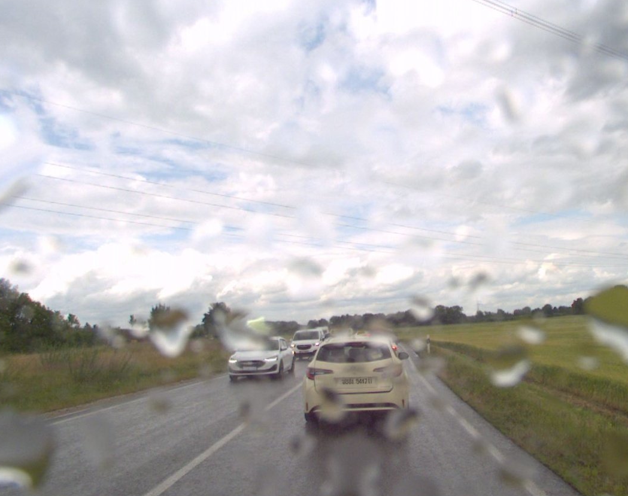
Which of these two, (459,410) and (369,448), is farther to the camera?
(459,410)

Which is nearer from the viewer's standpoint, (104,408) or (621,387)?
(104,408)

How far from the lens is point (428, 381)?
628 inches

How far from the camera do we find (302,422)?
9.11 metres

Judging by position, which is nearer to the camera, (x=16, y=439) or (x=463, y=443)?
(x=463, y=443)

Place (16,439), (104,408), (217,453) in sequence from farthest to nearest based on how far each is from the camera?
(104,408)
(16,439)
(217,453)

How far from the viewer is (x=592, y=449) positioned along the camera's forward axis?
21.6 ft

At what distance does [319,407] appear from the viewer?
349 inches

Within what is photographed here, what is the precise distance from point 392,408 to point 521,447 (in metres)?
2.20

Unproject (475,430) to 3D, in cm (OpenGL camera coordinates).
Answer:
(239, -264, -811)

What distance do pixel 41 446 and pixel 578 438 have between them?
7440 millimetres

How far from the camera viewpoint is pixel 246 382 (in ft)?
60.0

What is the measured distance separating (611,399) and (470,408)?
19.4ft

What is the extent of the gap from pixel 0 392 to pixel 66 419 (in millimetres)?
6293

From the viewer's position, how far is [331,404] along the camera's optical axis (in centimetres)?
860

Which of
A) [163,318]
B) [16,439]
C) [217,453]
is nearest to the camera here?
[217,453]

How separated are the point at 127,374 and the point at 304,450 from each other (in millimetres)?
15177

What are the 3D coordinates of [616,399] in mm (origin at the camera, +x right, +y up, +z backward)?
(7555, -3703, -13595)

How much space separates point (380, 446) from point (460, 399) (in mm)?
4601

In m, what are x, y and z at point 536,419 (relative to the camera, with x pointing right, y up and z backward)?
(3.59, -2.70, -8.82)

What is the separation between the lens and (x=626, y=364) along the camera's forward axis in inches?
801

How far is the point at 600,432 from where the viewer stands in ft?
23.7

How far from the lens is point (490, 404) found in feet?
35.0
